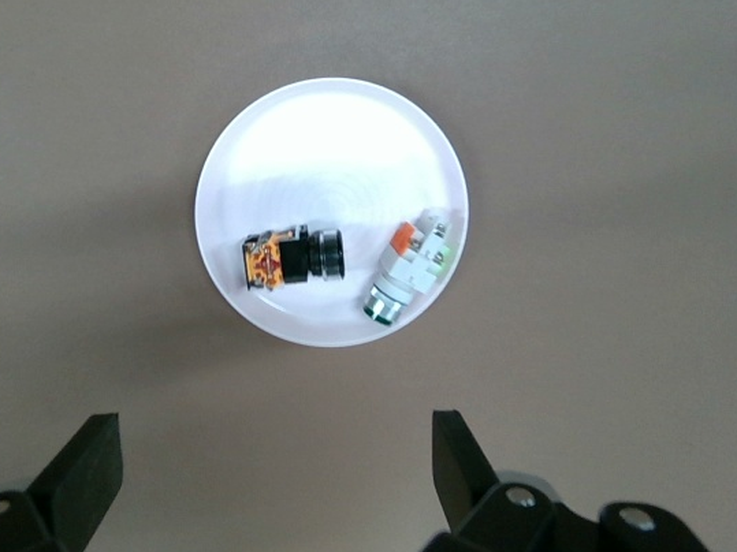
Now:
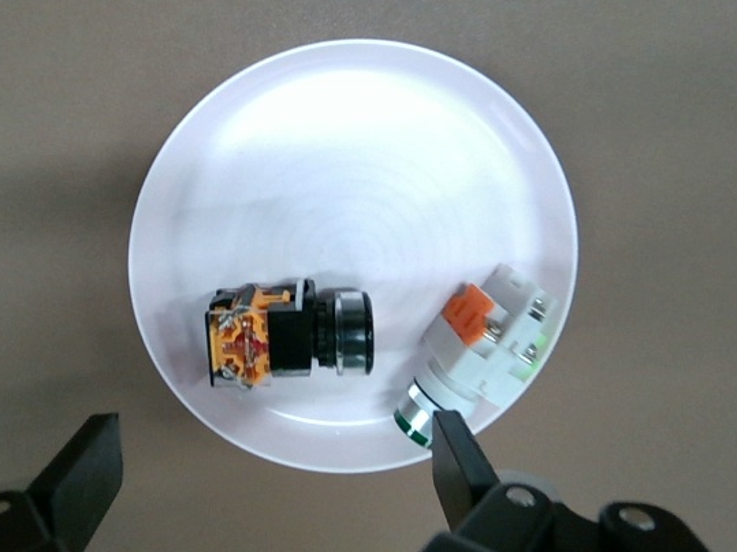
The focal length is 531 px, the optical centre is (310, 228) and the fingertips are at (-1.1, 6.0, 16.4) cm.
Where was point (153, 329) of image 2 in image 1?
[211, 260]
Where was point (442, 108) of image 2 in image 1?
[378, 114]
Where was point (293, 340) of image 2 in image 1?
[295, 260]
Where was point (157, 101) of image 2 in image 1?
[206, 123]
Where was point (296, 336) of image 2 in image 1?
[297, 257]
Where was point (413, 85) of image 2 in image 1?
[358, 102]
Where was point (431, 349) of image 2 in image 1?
[382, 263]
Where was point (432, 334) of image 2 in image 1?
[384, 255]
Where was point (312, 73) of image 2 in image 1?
[297, 99]
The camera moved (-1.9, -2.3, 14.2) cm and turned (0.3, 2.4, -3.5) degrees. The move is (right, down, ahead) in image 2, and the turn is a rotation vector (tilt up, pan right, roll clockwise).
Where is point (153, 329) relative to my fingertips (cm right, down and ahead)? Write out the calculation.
Same point in image 1: (211, 260)
Lens distortion: small
Without the rotation = (211, 260) rotated by (-0.3, -2.4, 3.5) degrees = (186, 256)
Shift in y = 256 − 329 = -73 px
Pixels from centre = 256 − 228 = 28 px
Depth = (focal length × move down − pixels from centre × move ahead) / shift = (531 × (-2.3) − 28 × 14.2) / (-73) = (-1221.3 − 397.6) / (-73) = -1618.9 / (-73) = 22.2 cm
Right of the camera = (x − centre x) × depth / focal length = (153 − 310) × 22.2 / 531 = -6.6 cm
Down from the camera = (y − centre y) × depth / focal length = (329 − 228) × 22.2 / 531 = 4.2 cm
From the fingertips = (right, down, depth) − fingertips = (-6.6, 4.2, 22.2) − (-1.1, 6.0, 16.4) = (-5.5, -1.8, 5.8) cm
If I closed now, would that point be between the fingertips? no
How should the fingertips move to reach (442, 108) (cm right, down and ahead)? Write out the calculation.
Same point in image 1: (378, 114)
Lens distortion: small
Without the rotation = (378, 114) rotated by (-0.3, -2.4, 3.5) degrees = (362, 121)
Shift in x = 362 − 442 = -80 px
Pixels from centre = 362 − 310 = 52 px
Depth = (focal length × move right − pixels from centre × move ahead) / shift = (531 × (-1.9) − 52 × 14.2) / (-80) = (-1008.9 − 738.4) / (-80) = -1747.3 / (-80) = 21.8 cm
Right of the camera = (x − centre x) × depth / focal length = (442 − 310) × 21.8 / 531 = 5.4 cm
Down from the camera = (y − centre y) × depth / focal length = (108 − 228) × 21.8 / 531 = -4.9 cm
From the fingertips = (right, down, depth) − fingertips = (5.4, -4.9, 21.8) − (-1.1, 6.0, 16.4) = (6.5, -10.9, 5.4) cm
If I closed now, would that point be between the fingertips? no
